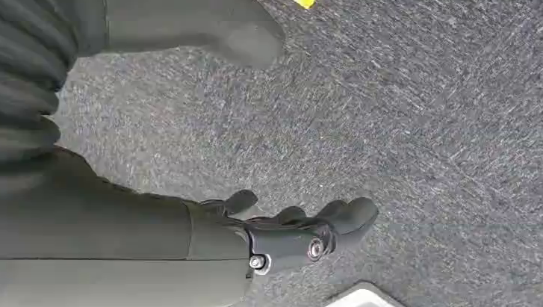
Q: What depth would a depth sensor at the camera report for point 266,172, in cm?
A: 91.4 centimeters.
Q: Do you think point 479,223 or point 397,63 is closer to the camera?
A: Point 397,63.
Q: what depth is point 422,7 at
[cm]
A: 55.6 centimeters from the camera.
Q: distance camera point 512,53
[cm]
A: Roughly 54.5 centimeters from the viewpoint.
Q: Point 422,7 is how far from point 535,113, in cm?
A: Close to 30.1 centimeters.
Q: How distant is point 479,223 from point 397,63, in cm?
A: About 46.1 centimeters apart.
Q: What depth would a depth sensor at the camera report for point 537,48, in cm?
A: Around 52.8 centimeters.
